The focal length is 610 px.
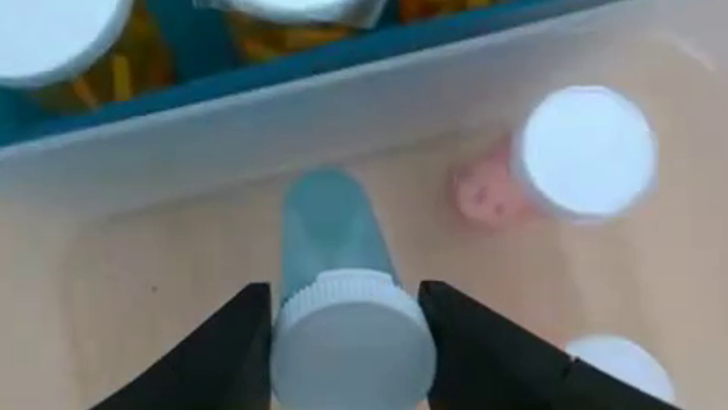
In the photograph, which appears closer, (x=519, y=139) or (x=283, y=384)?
(x=283, y=384)

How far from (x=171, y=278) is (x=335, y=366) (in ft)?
0.320

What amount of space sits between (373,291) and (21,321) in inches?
5.08

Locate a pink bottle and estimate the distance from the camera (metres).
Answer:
(562, 163), 0.124 metres

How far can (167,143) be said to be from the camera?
13.3 cm

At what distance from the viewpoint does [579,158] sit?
0.124 meters

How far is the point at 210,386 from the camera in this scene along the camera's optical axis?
0.066 m

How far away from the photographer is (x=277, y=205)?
179 millimetres

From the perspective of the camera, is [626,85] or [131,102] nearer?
[131,102]

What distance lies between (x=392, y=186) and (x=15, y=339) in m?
0.120

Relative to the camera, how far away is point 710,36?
137mm

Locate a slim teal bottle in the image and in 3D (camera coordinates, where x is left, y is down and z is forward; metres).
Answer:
[337,302], at (0.004, 0.014, 0.087)

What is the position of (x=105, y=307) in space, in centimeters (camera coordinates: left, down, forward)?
(7.6, 3.0, 16.9)

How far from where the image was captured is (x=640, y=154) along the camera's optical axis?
0.125 metres

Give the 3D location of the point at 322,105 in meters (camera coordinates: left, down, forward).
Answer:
(0.010, -0.022, 0.135)

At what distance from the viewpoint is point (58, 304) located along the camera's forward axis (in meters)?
0.168

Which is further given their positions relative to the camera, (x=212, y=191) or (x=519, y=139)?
(x=212, y=191)

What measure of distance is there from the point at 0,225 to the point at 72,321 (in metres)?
0.036

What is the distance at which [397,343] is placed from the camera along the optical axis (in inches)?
3.58
